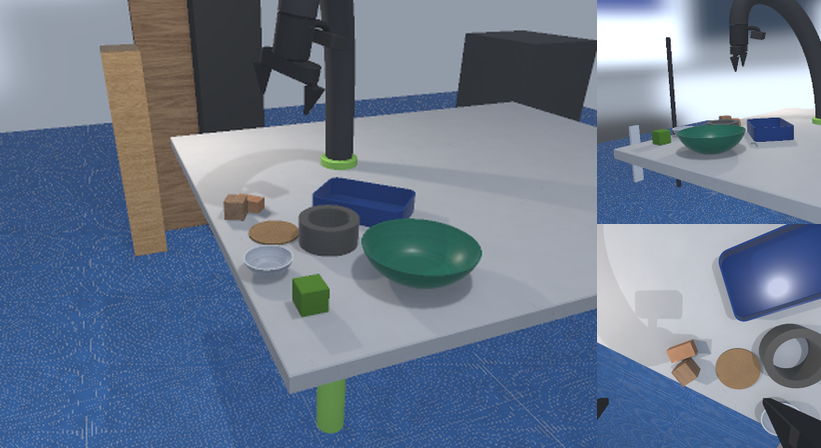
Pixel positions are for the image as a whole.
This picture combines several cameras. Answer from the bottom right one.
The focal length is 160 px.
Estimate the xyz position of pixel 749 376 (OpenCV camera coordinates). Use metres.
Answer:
(0.084, 0.084, 0.329)

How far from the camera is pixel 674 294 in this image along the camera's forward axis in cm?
31.0

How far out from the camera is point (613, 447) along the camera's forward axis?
67.17 inches

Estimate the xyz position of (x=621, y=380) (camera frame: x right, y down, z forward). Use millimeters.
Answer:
(-831, 420, 1468)

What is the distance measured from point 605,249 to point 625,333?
17.1cm

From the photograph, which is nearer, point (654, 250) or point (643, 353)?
point (654, 250)

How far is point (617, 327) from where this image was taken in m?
0.343

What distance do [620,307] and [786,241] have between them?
0.337m

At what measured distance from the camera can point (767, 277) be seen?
280 mm

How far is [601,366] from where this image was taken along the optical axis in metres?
1.456

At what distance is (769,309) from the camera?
0.291 m

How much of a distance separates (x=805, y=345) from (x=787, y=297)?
0.099 metres

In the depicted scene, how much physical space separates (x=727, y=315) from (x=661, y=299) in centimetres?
13.8

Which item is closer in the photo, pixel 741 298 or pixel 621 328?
pixel 741 298

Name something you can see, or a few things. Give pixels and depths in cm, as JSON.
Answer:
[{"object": "cube", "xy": [686, 371], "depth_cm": 30.6}, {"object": "block", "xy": [682, 351], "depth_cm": 31.1}, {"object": "coaster", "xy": [738, 369], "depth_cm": 32.8}, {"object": "tray", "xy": [788, 268], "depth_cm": 27.3}]

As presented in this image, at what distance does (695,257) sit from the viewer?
0.288m

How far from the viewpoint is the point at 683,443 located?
61.62 inches
